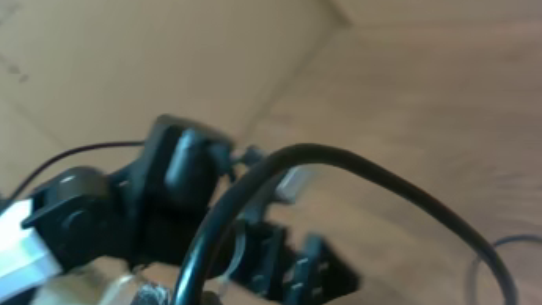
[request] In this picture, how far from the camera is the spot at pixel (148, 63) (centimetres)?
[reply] Approx. 100.9 cm
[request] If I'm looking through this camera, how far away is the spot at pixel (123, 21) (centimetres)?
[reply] Approx. 96.6 cm
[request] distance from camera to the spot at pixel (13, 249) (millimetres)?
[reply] Approx. 369 mm
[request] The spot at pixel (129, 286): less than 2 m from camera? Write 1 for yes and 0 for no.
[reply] 1
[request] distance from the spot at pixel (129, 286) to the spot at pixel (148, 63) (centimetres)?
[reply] Approx. 45.4 cm
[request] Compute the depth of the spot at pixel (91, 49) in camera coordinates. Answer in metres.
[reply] Approx. 0.947 m
